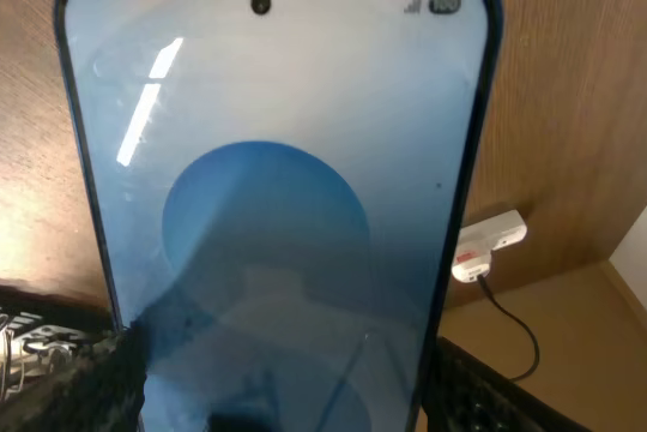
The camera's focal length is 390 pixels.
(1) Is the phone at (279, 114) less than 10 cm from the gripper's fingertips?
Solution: yes
